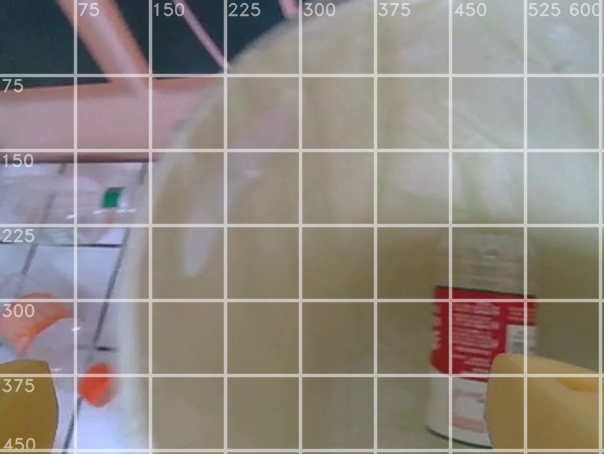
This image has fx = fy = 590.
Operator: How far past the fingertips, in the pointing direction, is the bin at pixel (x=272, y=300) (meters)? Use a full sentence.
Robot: Only counting the approach direction, the bin at pixel (x=272, y=300) is forward of the fingertip plane by 0.179 m.
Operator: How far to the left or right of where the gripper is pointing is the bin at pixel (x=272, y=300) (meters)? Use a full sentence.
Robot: The lateral move that lines the hand up with the bin at pixel (x=272, y=300) is 0.006 m right.
